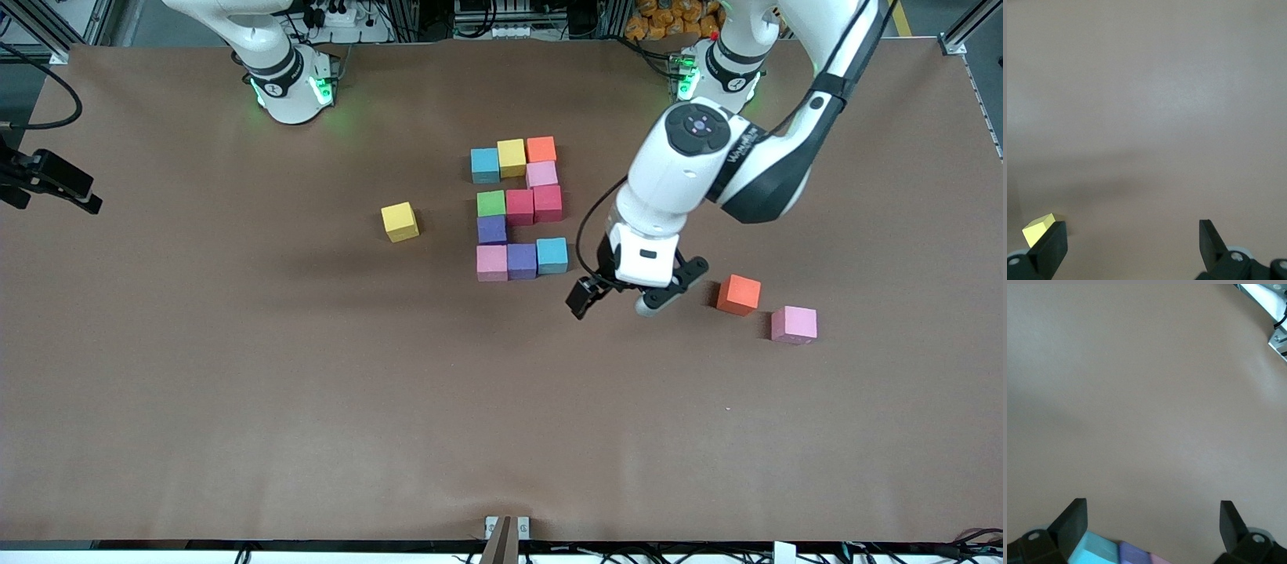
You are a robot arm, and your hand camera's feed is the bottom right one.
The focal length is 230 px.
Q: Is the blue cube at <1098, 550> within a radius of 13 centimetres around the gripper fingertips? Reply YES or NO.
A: NO.
